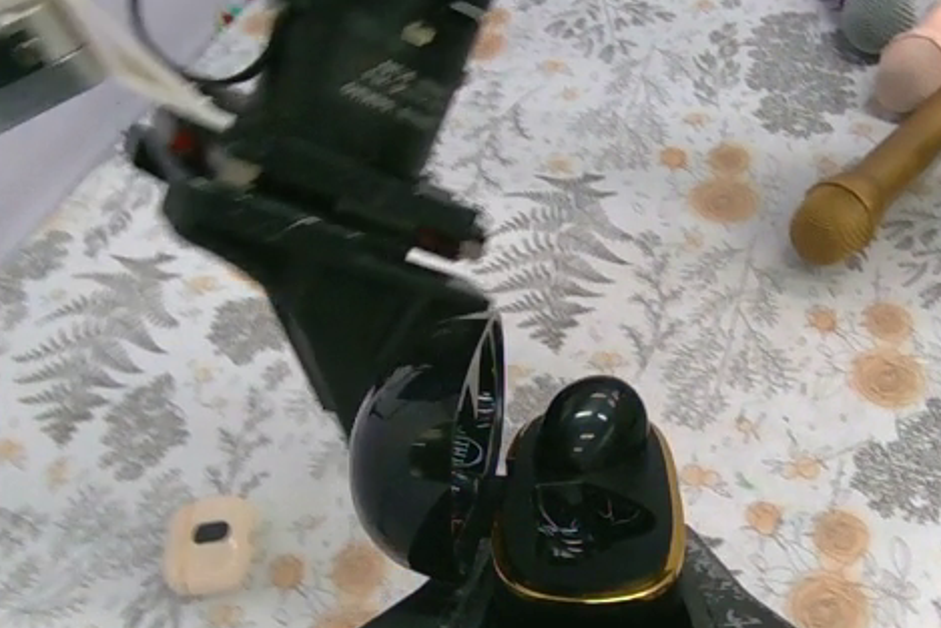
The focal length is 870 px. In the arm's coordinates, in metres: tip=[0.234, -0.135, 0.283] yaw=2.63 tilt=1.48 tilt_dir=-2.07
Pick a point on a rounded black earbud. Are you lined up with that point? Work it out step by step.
Rounded black earbud: at (592, 440)
Where the gripper would land, going straight down: (587, 543)
Offset right in the picture ≈ 0.005 m
Offset up in the picture ≈ -0.006 m (measured parallel to the ground, though from here the point appears above the landing spot)
Picture right, in the arm's axes = (cos(yaw), sin(yaw)) = (cos(2.63), sin(2.63)) = (-0.872, 0.490)
Picture up, in the arm's axes = (-sin(yaw), cos(yaw)) = (-0.490, -0.872)
Move = offset right × picture right + offset up × picture up = 0.005 × (-0.872, 0.490) + (-0.006) × (-0.490, -0.872) = (-0.001, 0.008) m
New position = tip + move = (0.234, -0.135) + (-0.001, 0.008) = (0.233, -0.127) m
Distance to move = √((-0.001)² + 0.008²) = 0.008 m
Lined up (within 0.02 m)? 0.008 < 0.02, so yes
